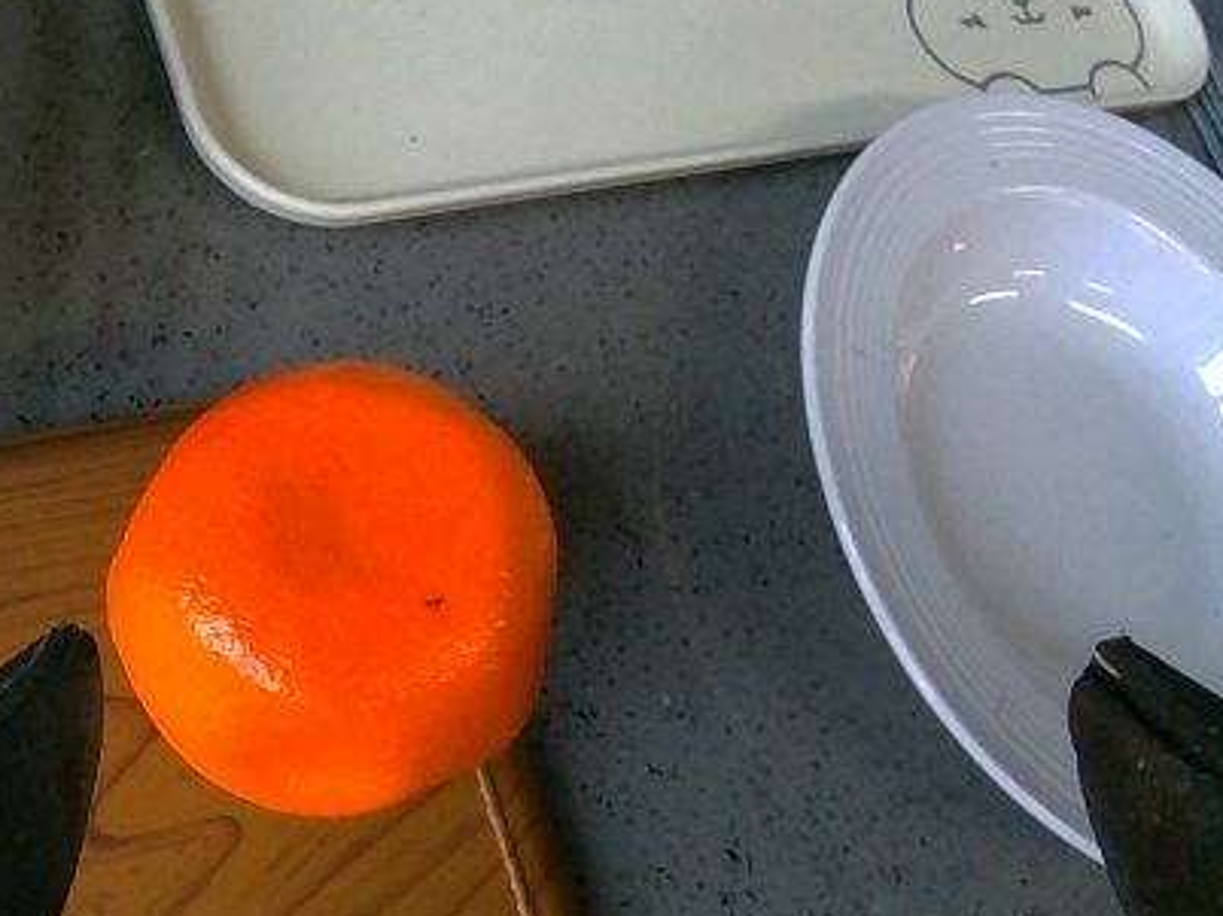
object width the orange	3 inches
